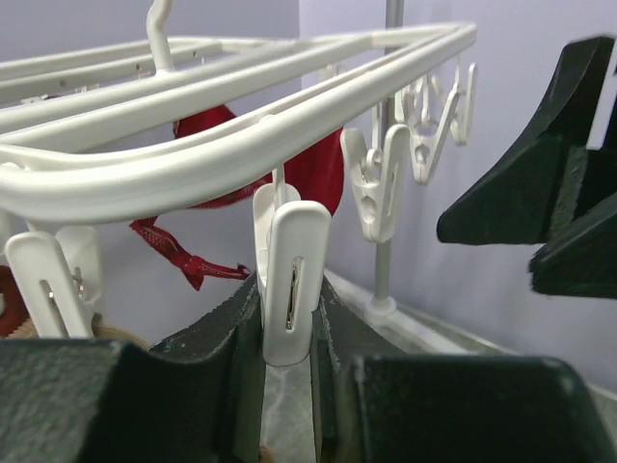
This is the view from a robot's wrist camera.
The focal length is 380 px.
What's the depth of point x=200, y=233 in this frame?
62.3 centimeters

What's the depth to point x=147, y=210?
8.6 centimeters

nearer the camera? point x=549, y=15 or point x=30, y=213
Point x=30, y=213

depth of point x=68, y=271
10.9 centimeters

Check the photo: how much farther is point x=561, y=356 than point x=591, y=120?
42.3 centimeters

